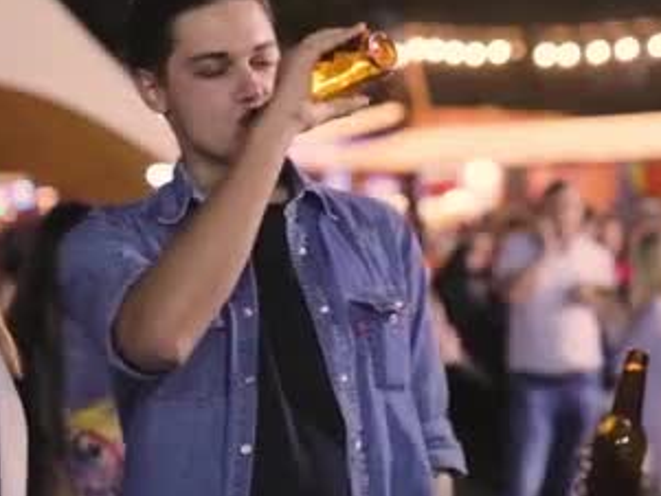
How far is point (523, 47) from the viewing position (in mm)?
14751

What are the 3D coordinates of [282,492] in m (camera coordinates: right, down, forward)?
(-0.09, 0.46, 2.29)

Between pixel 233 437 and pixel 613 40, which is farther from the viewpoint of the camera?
pixel 613 40

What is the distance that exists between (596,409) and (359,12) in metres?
25.0

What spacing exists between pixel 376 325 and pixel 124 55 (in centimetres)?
79

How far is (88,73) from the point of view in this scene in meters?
4.66

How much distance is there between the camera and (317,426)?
7.72 feet

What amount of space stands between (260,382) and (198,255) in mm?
335

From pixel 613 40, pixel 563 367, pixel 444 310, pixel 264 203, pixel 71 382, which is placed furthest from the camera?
pixel 613 40

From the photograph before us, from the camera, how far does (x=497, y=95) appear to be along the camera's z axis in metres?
16.1

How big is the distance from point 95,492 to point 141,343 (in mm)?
2009

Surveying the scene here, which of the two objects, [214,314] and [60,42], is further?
[60,42]

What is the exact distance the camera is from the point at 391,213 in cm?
261

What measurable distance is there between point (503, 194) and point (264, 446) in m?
15.7

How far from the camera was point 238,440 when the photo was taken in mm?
2292

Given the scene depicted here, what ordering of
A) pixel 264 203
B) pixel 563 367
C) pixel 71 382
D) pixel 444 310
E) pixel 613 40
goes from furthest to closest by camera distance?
pixel 613 40
pixel 444 310
pixel 563 367
pixel 71 382
pixel 264 203

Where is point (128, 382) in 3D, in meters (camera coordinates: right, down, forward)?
(-0.41, 0.27, 2.45)

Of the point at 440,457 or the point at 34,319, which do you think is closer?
the point at 440,457

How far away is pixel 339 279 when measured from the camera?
2.43 metres

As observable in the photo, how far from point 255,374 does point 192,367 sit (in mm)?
126

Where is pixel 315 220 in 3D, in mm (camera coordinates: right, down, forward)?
(-32, -56, 2511)

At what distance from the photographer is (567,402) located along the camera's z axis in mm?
7192

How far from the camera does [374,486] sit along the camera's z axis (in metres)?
2.34
